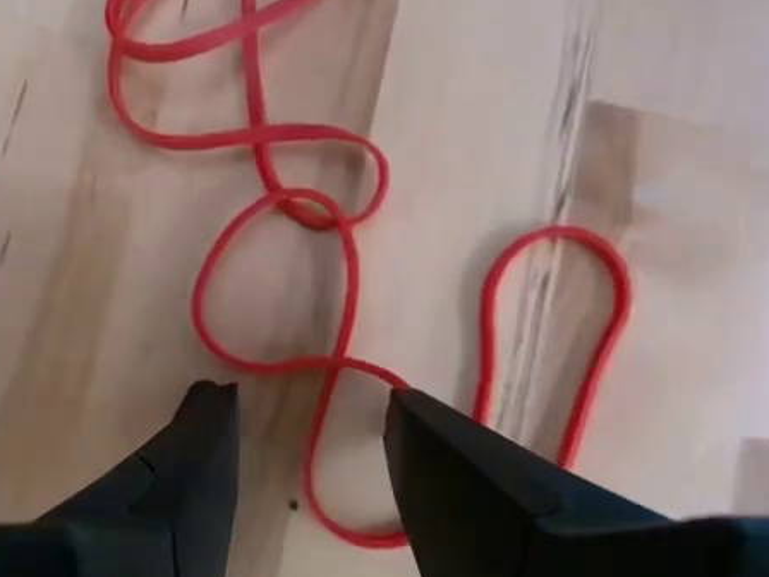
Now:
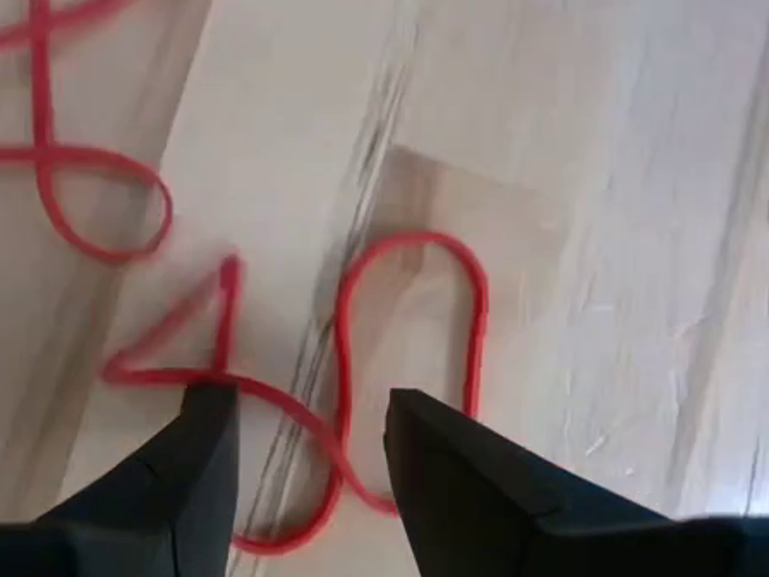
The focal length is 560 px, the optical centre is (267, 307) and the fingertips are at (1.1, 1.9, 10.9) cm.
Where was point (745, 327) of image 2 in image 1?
out of view
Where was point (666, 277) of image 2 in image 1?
out of view
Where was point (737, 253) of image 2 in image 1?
out of view
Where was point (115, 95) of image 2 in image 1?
[321, 78]
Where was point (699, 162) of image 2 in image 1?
out of view
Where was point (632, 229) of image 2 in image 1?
out of view
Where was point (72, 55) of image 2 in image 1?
[278, 48]
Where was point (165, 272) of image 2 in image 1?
[384, 239]
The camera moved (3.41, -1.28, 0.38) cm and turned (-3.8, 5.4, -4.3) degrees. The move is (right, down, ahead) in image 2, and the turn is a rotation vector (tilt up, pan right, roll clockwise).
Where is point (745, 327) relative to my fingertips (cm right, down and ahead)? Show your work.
In image 1: out of view, so can't triangulate
Depth by eye ~ 12.7 cm
Right of the camera ~ 11.0 cm
Down from the camera ~ 0.4 cm
Offset = (right, down, depth) - fingertips = (11.0, 0.4, 12.7) - (1.1, 1.9, 10.9) = (9.9, -1.5, 1.8) cm
Between the fingers? no
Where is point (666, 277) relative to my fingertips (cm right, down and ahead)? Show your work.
In image 1: out of view, so can't triangulate
Depth by eye ~ 12.4 cm
Right of the camera ~ 9.0 cm
Down from the camera ~ -0.7 cm
Offset = (right, down, depth) - fingertips = (9.0, -0.7, 12.4) - (1.1, 1.9, 10.9) = (7.9, -2.6, 1.5) cm
Between the fingers? no
